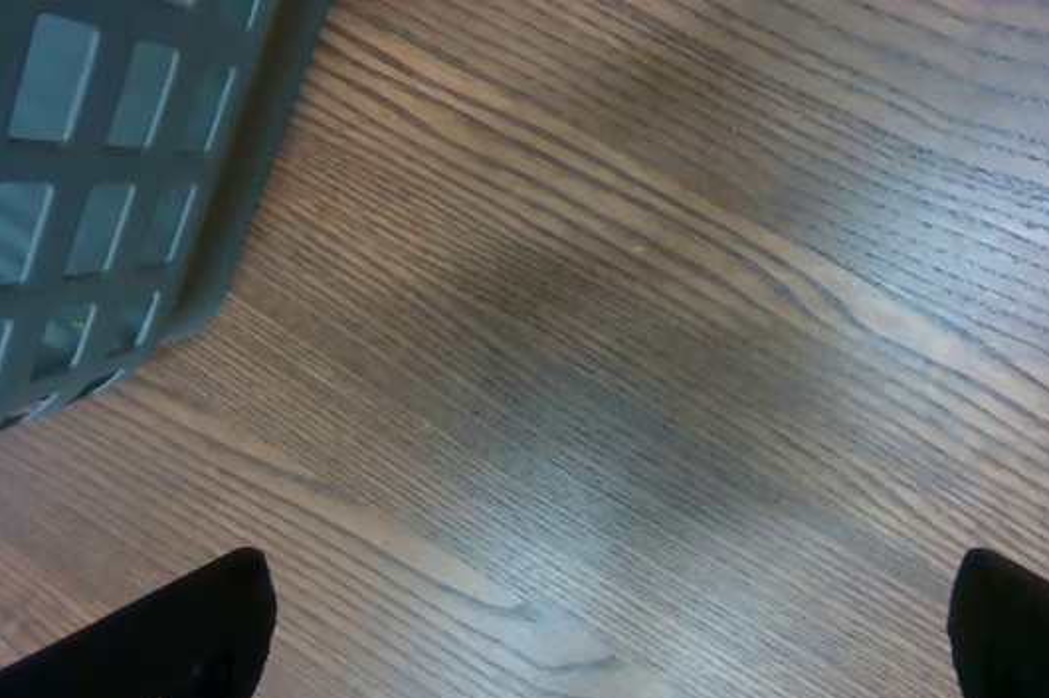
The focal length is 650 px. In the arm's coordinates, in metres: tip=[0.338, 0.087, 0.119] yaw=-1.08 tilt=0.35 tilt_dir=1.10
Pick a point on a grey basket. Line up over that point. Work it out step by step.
Grey basket: at (149, 174)
Spot straight below the gripper: (676, 396)
Offset right in the image ≈ -0.132 m
Offset up in the image ≈ 0.066 m
Image right, in the arm's axes = (cos(yaw), sin(yaw)) = (cos(-1.08), sin(-1.08)) = (0.471, -0.882)
Image up, in the arm's axes = (-sin(yaw), cos(yaw)) = (0.882, 0.471)
Move = offset right × image right + offset up × image up = -0.132 × (0.471, -0.882) + 0.066 × (0.882, 0.471) = (-0.004, 0.148) m
Target = tip + move = (0.338, 0.087) + (-0.004, 0.148) = (0.334, 0.235) m
Distance to move = √((-0.004)² + 0.148²) = 0.148 m
Already lined up (within 0.02 m)? 0.148 ≥ 0.02, so no
